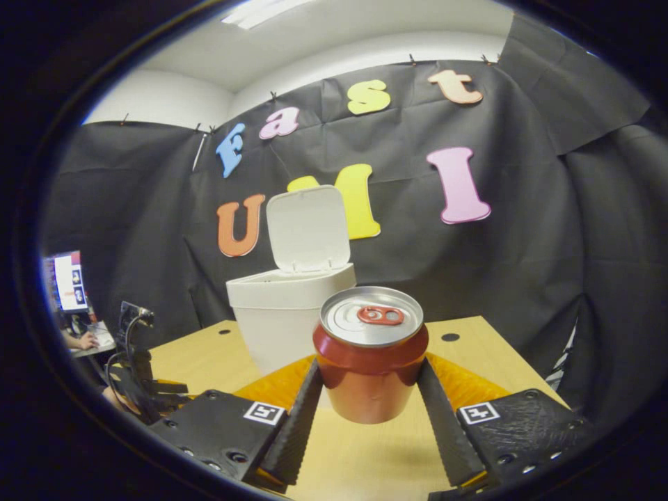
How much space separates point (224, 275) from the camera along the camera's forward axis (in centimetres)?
101.0

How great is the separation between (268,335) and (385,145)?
0.794 m

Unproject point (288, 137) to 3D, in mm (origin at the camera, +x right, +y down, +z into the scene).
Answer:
(-243, -608, 925)

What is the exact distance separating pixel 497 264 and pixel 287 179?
894mm

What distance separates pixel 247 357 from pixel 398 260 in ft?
1.996

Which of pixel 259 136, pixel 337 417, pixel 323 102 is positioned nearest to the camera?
pixel 337 417

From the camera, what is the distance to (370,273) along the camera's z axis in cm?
75.4

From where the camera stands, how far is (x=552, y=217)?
45.2 centimetres

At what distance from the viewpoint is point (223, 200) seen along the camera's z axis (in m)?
1.041

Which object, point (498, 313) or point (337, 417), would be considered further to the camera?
point (498, 313)

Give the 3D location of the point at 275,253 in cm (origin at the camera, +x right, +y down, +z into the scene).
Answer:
(-14.2, 0.8, 52.9)

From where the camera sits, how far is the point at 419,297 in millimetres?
691

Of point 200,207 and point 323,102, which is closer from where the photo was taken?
point 323,102

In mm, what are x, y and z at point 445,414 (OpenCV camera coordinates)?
(41, 77, 58)

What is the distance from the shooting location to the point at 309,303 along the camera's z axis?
11.72 inches

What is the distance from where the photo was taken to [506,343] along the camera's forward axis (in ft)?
1.294

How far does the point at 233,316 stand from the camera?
1007 mm

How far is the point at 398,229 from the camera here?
2.341 ft

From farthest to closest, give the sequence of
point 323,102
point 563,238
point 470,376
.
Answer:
point 323,102 → point 563,238 → point 470,376

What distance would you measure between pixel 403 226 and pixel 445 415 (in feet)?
2.278

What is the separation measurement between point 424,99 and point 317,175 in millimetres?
586

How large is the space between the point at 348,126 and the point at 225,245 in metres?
0.832
